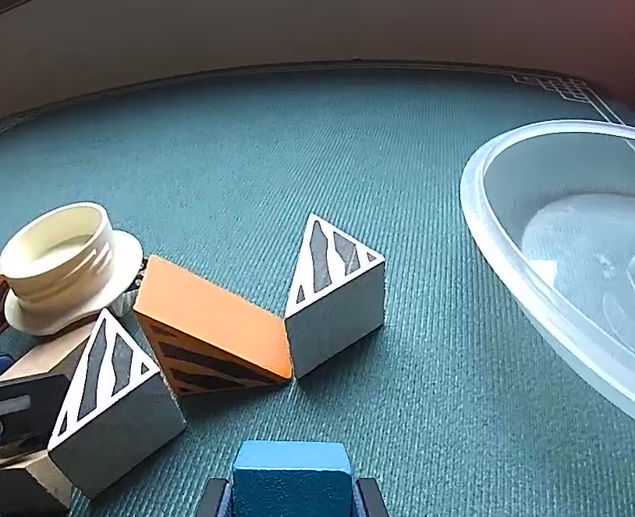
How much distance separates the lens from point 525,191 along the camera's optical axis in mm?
235

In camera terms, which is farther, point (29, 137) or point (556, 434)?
point (29, 137)

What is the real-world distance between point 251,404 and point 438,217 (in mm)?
136

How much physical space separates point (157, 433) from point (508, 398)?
0.115 m

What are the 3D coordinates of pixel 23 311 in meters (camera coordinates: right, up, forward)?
(-0.120, -0.016, 0.170)

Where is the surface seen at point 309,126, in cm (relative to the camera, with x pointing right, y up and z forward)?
(-0.5, 9.7, 34.3)

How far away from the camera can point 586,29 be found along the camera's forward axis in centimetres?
42.2

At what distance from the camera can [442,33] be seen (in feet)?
1.534

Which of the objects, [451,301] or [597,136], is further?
[597,136]

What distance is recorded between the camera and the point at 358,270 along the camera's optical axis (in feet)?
0.513

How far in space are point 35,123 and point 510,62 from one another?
0.545 metres

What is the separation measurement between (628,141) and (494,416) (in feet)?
0.698

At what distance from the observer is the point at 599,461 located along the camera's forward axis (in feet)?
0.405

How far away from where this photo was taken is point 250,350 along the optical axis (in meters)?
0.155

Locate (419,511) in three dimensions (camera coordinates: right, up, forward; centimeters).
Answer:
(2.9, -6.9, 11.8)

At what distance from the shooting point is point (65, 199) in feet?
0.988

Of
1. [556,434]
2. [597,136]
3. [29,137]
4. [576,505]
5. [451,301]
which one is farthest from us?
[29,137]

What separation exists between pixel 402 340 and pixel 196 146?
23.2 centimetres

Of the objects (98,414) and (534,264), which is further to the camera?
(534,264)

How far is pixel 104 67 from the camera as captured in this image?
532mm

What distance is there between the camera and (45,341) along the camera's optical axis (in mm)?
164

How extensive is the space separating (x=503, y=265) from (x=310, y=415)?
0.080 meters

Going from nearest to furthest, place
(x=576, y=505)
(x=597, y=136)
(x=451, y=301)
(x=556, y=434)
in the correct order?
(x=576, y=505) < (x=556, y=434) < (x=451, y=301) < (x=597, y=136)
